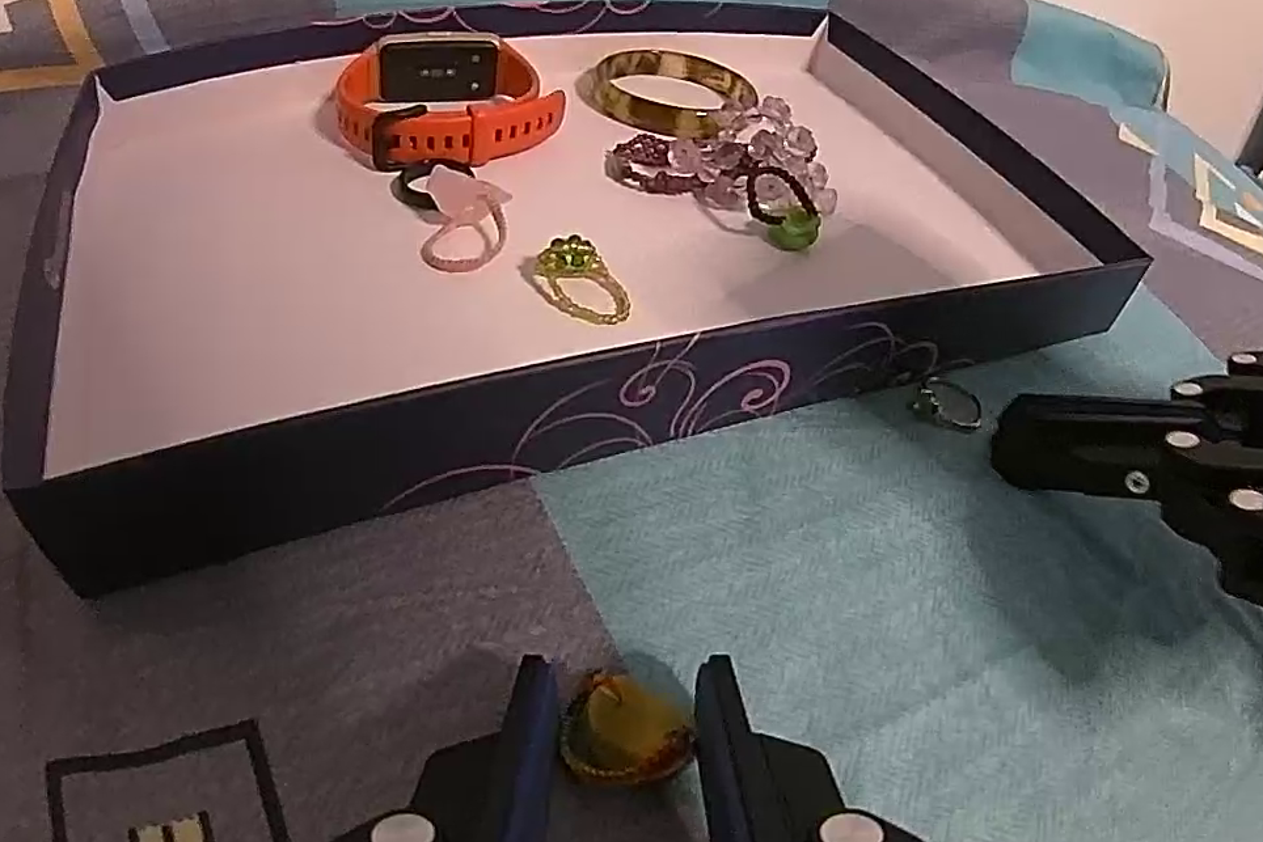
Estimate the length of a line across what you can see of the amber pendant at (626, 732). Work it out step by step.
Actual size ≈ 1.8 cm
Endpoints: (619, 786), (635, 676)
Size in pixels = √((635 − 619)² + (786 − 676)²) = 111 px
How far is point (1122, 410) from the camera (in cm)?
15.5
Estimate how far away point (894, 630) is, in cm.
14.8
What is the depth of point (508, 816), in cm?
8.0
